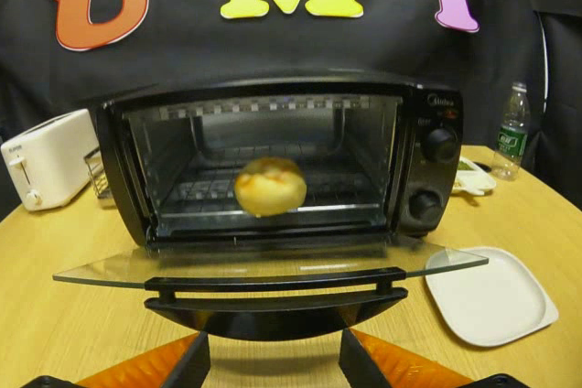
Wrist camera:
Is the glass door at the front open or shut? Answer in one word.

Open

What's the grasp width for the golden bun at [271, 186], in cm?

6.2

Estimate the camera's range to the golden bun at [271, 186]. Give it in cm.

24.5

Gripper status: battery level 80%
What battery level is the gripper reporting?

The gripper reports a battery level of 80%.

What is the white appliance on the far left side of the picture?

It is a white toaster.

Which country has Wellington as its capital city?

New Zealand

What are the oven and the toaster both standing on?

A light wooden table

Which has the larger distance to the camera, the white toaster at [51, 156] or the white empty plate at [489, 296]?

white toaster

